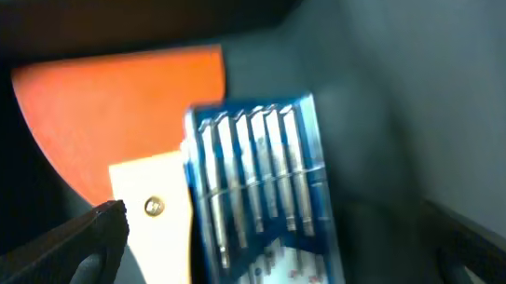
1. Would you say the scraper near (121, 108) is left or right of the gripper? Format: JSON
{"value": "left"}
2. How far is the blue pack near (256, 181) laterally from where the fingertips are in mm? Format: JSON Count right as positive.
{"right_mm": -7}
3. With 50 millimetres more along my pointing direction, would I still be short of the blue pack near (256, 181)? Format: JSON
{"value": true}
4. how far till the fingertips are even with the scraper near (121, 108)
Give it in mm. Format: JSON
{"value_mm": 79}
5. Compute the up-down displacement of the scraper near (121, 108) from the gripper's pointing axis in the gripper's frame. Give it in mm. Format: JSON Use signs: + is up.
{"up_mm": 6}
